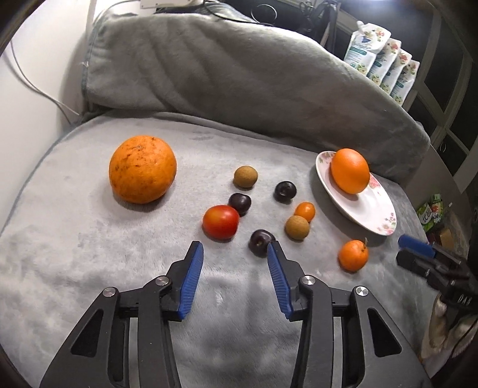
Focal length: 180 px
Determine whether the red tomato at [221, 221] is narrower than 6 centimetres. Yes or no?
Yes.
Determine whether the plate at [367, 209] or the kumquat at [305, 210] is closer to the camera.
kumquat
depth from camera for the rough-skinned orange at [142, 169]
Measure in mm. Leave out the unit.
145
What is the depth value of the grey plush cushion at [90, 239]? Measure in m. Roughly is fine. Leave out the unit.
0.13
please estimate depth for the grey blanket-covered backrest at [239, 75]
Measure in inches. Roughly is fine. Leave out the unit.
9
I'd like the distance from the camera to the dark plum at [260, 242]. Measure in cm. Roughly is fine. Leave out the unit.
16
